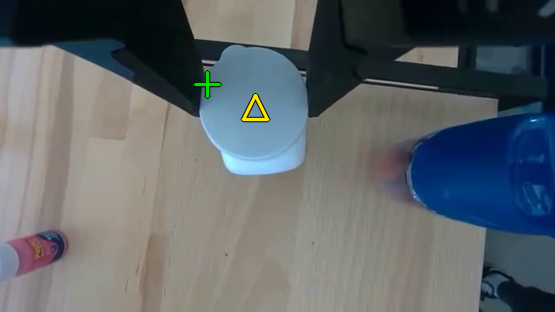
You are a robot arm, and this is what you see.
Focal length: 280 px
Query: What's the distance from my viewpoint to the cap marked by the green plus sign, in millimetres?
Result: The cap marked by the green plus sign sits about 97 mm away.
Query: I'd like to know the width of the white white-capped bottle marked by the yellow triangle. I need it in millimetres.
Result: roughly 37 mm
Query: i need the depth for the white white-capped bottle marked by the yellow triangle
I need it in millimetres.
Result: It's roughly 95 mm from the lens.
